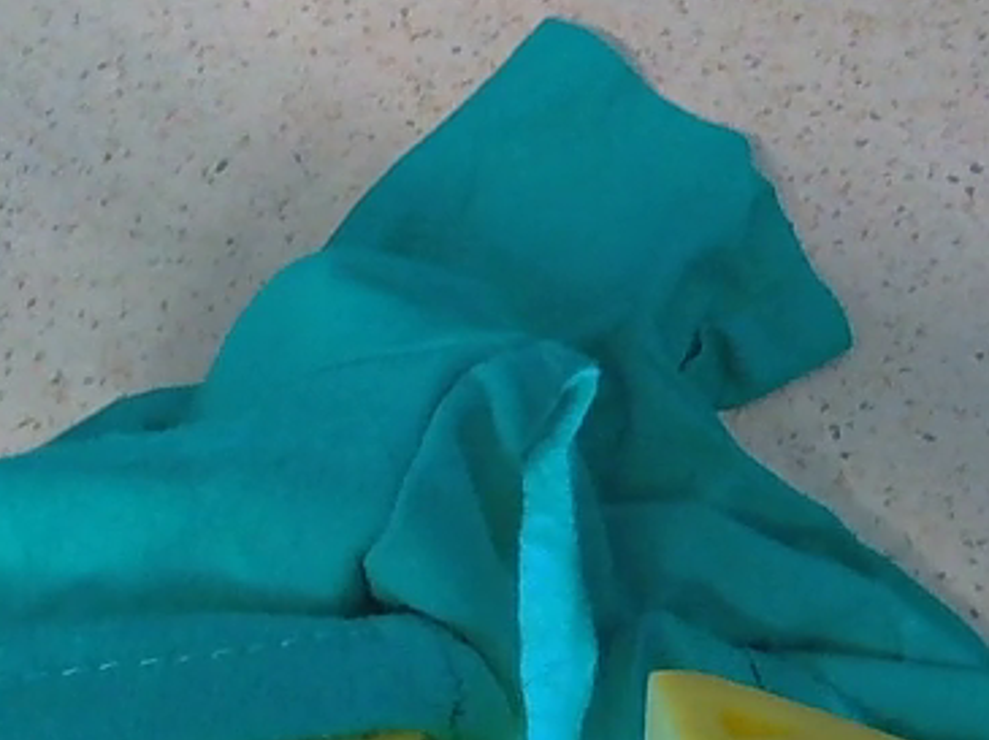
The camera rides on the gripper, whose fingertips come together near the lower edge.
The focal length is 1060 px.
Report fingertip-to-t-shirt near (x=556, y=237) range.
(A) 18.7 inches
(B) 10.2 inches
=> (B)
